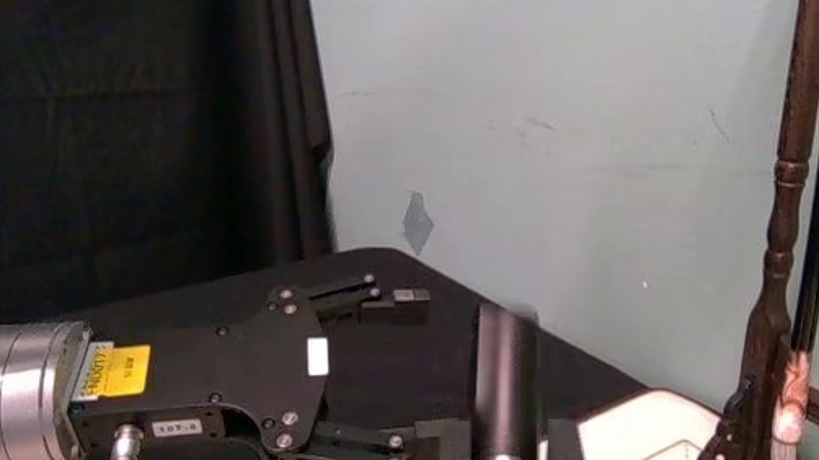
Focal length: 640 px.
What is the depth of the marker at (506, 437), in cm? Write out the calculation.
Actual span ≈ 1.6 cm
Endpoints: (474, 437), (539, 439)
Span in the image = sqrt((539 - 474)^2 + (439 - 437)^2) = 65 px
Depth = focal length * actual span / span in the image = 640 * 1.6 / 65 = 15.8 cm
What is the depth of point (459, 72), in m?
0.612
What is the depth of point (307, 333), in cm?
28.5
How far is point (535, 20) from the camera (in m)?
0.518
